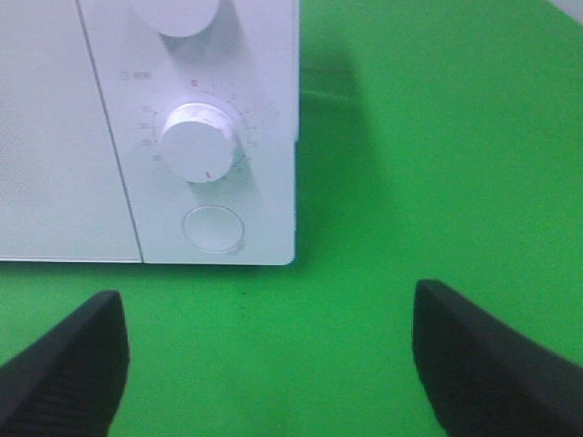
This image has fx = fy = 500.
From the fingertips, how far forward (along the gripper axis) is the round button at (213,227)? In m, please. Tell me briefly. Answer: 0.158 metres forward.
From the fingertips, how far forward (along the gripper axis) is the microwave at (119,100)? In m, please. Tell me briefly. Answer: 0.144 metres forward.
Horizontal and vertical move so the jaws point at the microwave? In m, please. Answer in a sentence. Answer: Translate 0.066 metres to the left and 0.025 metres up.
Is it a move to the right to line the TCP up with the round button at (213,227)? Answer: no
